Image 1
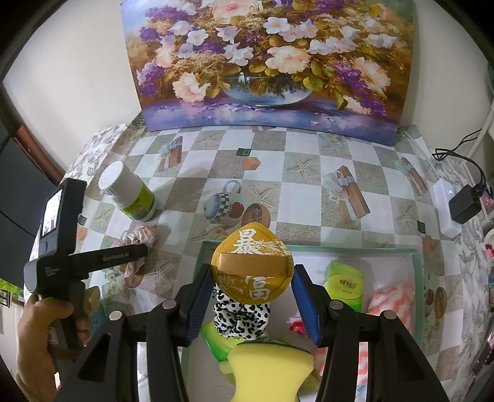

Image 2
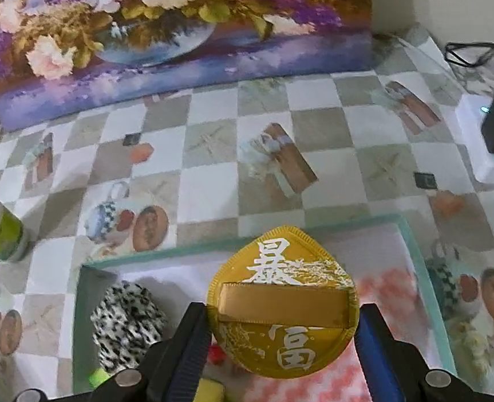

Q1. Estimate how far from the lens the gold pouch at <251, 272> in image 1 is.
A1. The depth is 106 millimeters.

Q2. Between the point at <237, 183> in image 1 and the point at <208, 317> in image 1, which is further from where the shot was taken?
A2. It's the point at <237, 183> in image 1.

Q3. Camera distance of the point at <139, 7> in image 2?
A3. Depth: 382 millimeters.

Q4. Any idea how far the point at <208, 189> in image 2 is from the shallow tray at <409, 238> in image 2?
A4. approx 199 millimeters

